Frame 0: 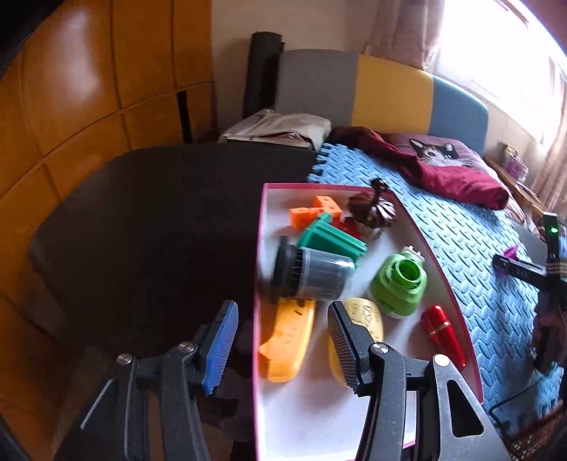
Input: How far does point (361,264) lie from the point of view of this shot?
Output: 22.4 cm
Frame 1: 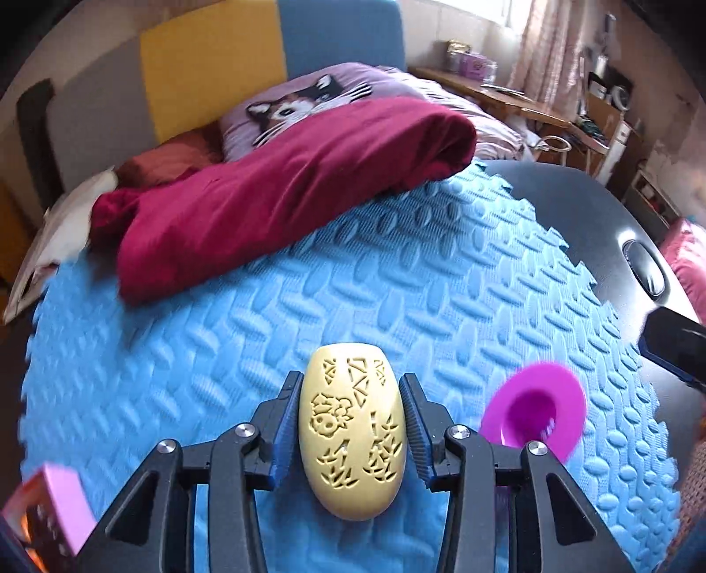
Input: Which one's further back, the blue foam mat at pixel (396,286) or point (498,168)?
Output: point (498,168)
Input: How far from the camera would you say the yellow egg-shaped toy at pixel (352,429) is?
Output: 8.8 cm
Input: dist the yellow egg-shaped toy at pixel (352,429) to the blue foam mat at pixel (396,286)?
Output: 9.6 cm
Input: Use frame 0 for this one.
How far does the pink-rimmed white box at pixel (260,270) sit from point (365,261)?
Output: 11.6 cm
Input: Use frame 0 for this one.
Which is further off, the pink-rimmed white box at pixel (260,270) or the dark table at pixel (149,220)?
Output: the dark table
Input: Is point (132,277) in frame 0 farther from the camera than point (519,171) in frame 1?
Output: nope
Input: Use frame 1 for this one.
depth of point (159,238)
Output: 13.8 cm
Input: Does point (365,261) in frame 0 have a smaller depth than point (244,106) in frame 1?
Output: yep
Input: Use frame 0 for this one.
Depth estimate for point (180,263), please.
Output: 24.0 cm
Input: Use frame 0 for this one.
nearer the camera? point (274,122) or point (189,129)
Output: point (274,122)
